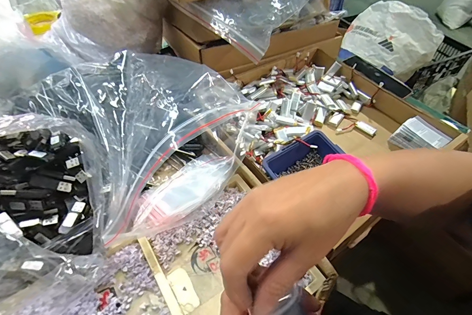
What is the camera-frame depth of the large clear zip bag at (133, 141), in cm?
41.9
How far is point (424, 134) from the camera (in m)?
0.466
